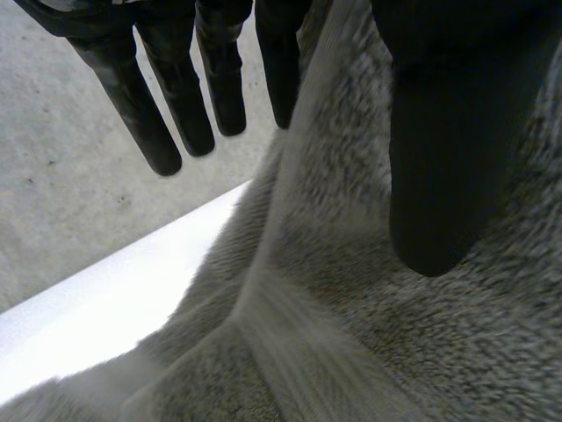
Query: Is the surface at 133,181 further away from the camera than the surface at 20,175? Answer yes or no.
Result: Yes
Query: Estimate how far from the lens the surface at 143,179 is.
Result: 62.6 cm
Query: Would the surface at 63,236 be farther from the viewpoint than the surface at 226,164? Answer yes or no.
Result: No
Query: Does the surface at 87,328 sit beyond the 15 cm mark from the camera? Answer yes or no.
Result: Yes
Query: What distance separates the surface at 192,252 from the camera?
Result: 43.8 cm
